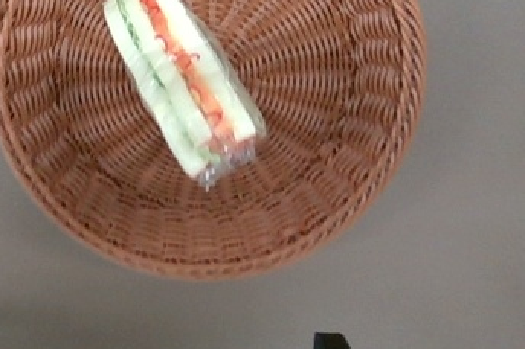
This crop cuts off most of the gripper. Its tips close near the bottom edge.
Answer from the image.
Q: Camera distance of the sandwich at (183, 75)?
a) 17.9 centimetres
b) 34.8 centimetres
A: b)
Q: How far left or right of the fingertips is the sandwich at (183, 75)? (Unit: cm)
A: 1.1 centimetres right
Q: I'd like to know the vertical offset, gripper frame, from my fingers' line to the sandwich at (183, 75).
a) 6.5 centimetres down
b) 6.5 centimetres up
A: b)
